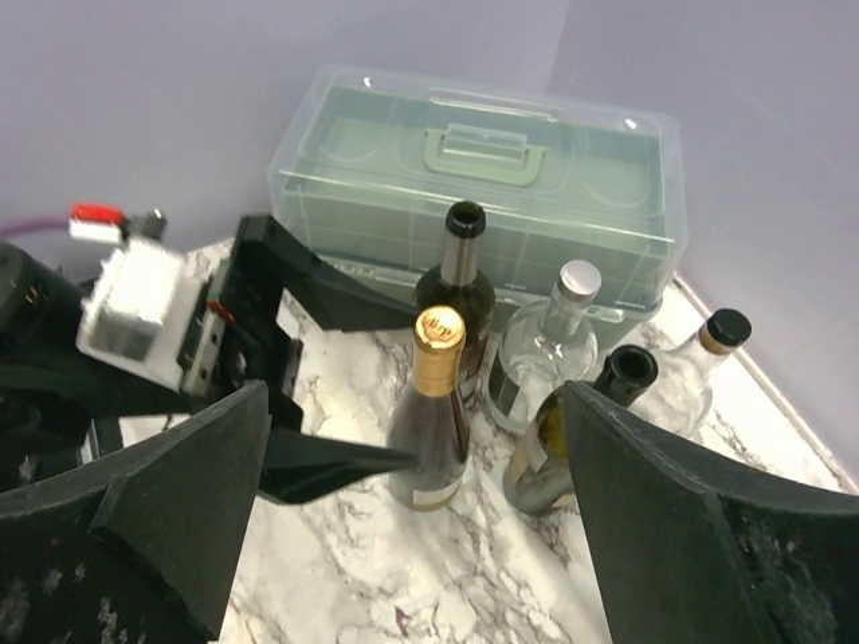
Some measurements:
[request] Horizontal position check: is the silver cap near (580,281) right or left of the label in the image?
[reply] right
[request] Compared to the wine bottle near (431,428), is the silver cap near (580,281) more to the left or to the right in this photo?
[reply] right
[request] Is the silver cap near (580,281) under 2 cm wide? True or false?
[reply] False.
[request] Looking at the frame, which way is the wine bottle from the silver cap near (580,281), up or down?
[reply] down
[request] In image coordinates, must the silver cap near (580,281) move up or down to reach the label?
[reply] down
